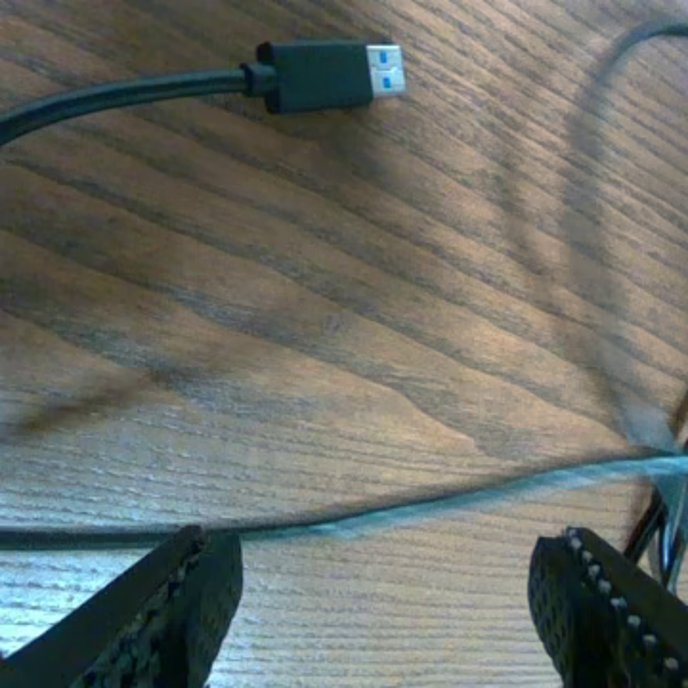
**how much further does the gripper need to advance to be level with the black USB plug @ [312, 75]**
approx. 3.4 inches

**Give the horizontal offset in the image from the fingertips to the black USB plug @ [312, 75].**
left by 0.7 inches

